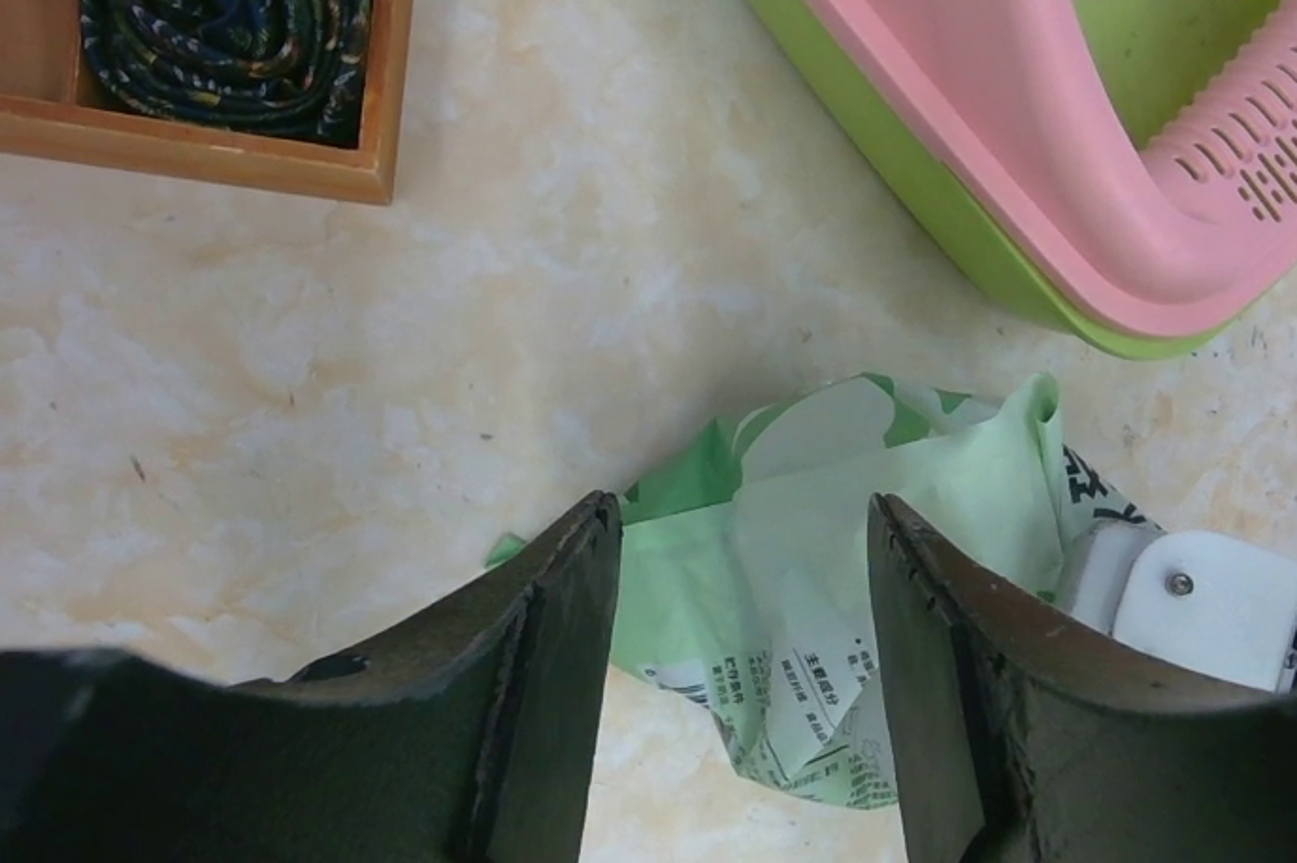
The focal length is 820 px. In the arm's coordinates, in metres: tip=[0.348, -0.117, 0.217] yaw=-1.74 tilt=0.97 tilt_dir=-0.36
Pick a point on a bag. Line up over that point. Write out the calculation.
Bag: pixel (836, 562)
Spot straight below the gripper: (612, 489)
Offset right in the image ≈ 0.051 m
Offset up in the image ≈ -0.018 m
Image right, in the arm's axes = (cos(yaw), sin(yaw)) = (cos(-1.74), sin(-1.74)) = (-0.168, -0.986)
Image up, in the arm's axes = (-sin(yaw), cos(yaw)) = (0.986, -0.168)
Move = offset right * image right + offset up * image up = 0.051 * (-0.168, -0.986) + (-0.018) * (0.986, -0.168) = (-0.026, -0.047) m
Target = tip + move = (0.348, -0.117) + (-0.026, -0.047) = (0.322, -0.164) m
Distance to move = sqrt((-0.026)^2 + (-0.047)^2) = 0.054 m
Lined up to begin with (within 0.02 m)? 0.054 >= 0.02, so no
